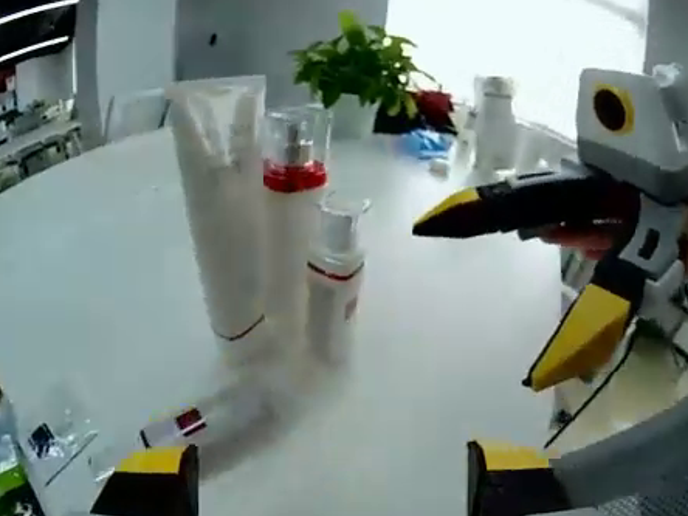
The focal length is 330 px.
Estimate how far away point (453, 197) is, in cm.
18.9
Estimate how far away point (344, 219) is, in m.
0.170
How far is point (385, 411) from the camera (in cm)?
21.5
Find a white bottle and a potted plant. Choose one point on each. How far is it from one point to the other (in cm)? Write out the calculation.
White bottle: pixel (335, 258), depth ≈ 18.0 cm
Potted plant: pixel (358, 72), depth ≈ 69.5 cm
Difference in the image plane ≈ 59.1 cm
Depth difference = 69.5 - 18.0 = 51.5 cm
Total distance = √(difference in the image plane² + depth difference²) = √(59.1² + 51.5²) = 78.4 cm
